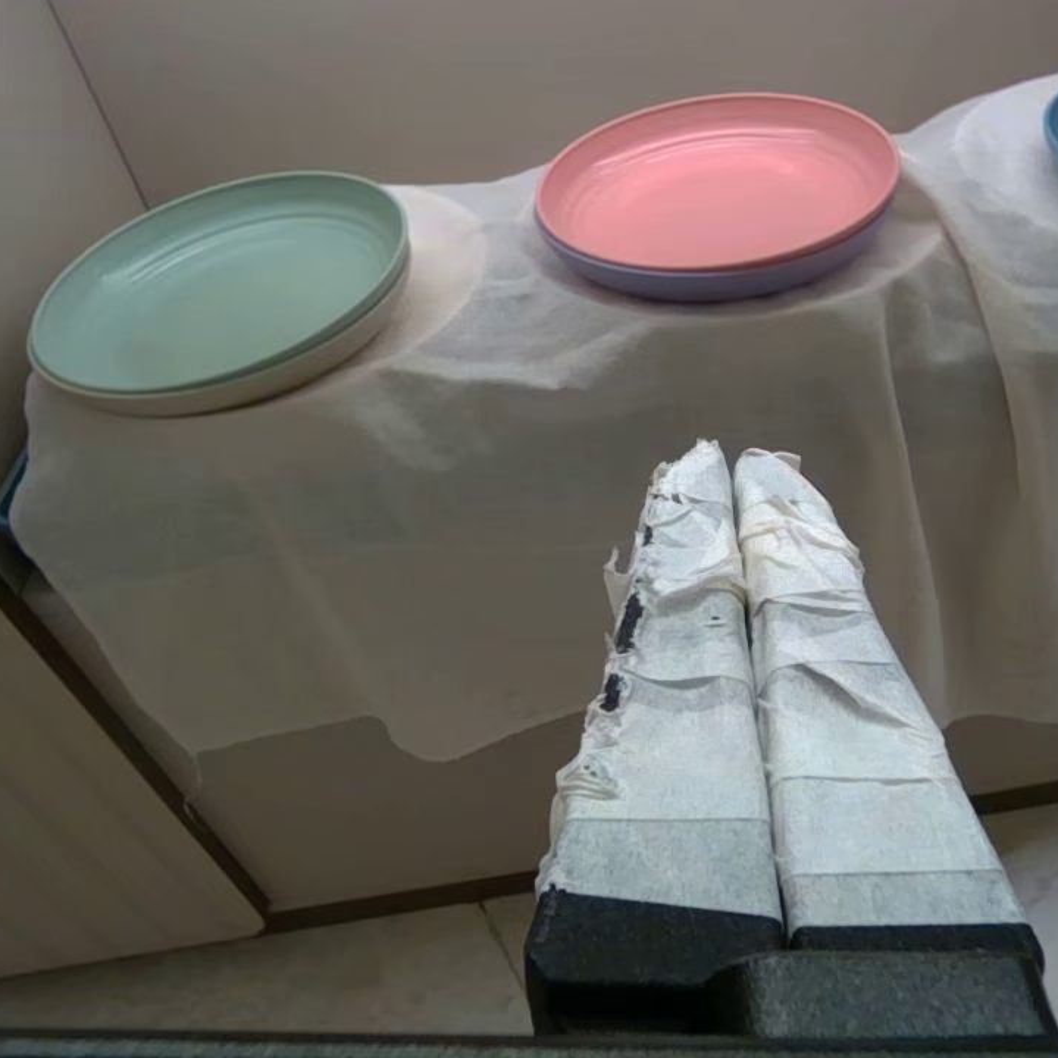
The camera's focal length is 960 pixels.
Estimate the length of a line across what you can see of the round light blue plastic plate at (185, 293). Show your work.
True size ≈ 19.6 cm
Endpoints: (29, 346), (404, 221)
Size in the image = sqrt((404 - 29)^2 + (346 - 221)^2) = 395 px
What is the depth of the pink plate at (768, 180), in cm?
54.2
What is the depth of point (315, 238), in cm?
54.9
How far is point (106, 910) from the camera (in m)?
0.701
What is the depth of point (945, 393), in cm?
48.7
